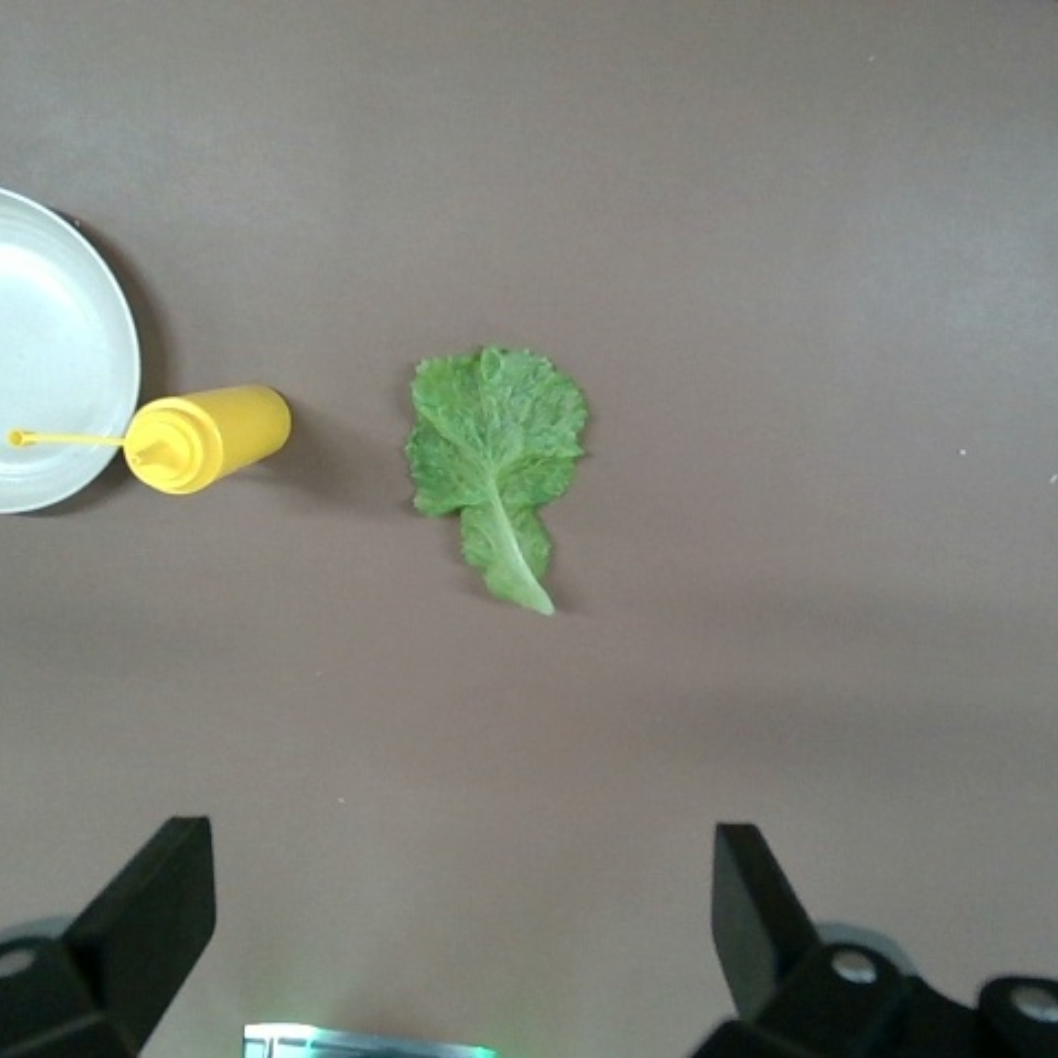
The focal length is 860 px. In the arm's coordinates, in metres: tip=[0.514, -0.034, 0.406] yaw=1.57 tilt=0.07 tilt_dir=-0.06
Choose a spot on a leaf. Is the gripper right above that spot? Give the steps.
Leaf: at (501, 417)
Spot straight below the gripper: (507, 515)
Error right in the image ≈ -0.003 m
Error up in the image ≈ 0.062 m
Image right, in the arm's axes = (cos(yaw), sin(yaw)) = (cos(1.57), sin(1.57)) = (0.001, 1.000)
Image up, in the arm's axes = (-sin(yaw), cos(yaw)) = (-1.000, 0.001)
Move = error right × image right + error up × image up = -0.003 × (0.001, 1.000) + 0.062 × (-1.000, 0.001) = (-0.062, -0.003) m
Target = tip + move = (0.514, -0.034) + (-0.062, -0.003) = (0.452, -0.037) m
Distance to move = √((-0.062)² + (-0.003)²) = 0.062 m
Lined up (within 0.02 m)? 0.062 ≥ 0.02, so no
